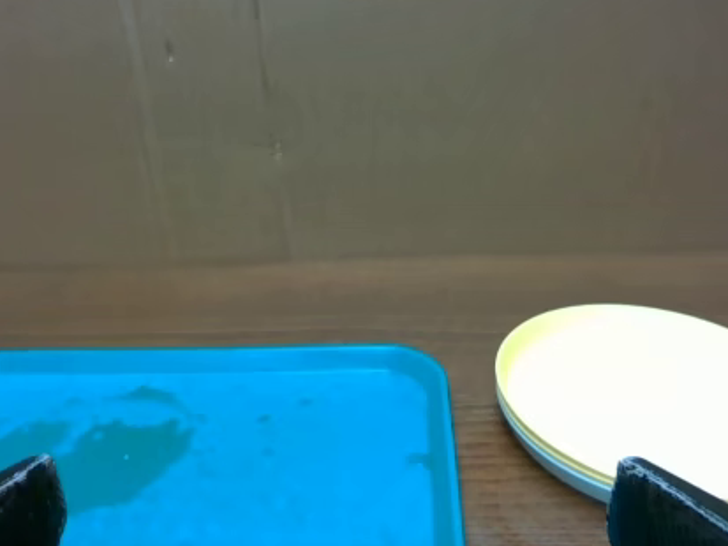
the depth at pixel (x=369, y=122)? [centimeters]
58.7 centimeters.
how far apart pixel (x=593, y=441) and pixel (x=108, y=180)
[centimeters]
56.2 centimeters.
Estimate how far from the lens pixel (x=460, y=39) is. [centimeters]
54.8 centimeters.
